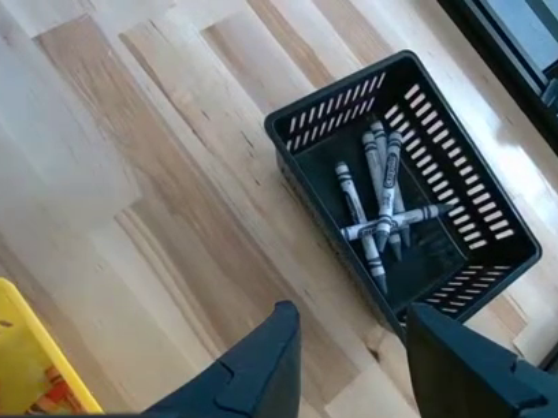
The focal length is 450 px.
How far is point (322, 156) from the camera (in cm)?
30.0
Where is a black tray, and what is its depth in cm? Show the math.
Position in the image: (495, 219)
Endpoints: (331, 84), (476, 310)
Apparent span = sqrt((476 - 331)^2 + (310 - 84)^2) = 269 px
Real span: about 15.5 cm
Depth = focal length * real span / apparent span = 450 * 15.5 / 269 = 25.9 cm
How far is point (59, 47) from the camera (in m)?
0.269
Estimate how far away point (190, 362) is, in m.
0.256
